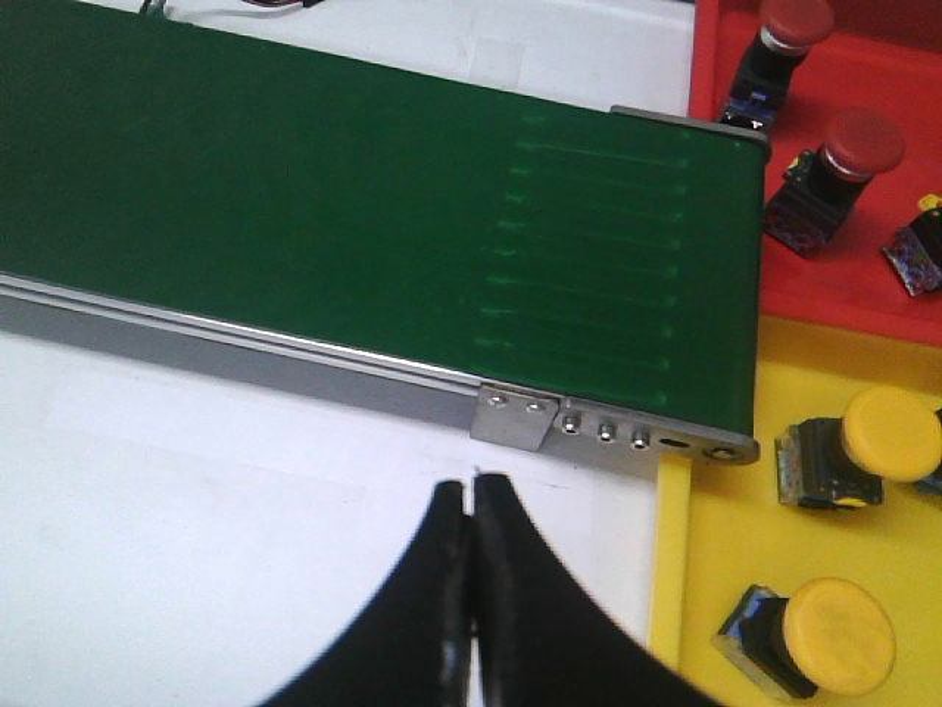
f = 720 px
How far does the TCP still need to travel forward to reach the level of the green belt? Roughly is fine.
approximately 0.22 m
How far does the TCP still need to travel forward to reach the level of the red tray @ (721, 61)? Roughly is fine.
approximately 0.40 m
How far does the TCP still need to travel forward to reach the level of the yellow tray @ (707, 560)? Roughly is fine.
approximately 0.18 m
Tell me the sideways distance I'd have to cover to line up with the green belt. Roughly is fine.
left 0.06 m
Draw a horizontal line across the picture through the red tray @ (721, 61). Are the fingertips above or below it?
below
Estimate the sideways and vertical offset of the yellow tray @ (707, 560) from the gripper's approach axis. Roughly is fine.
right 0.11 m; down 0.14 m
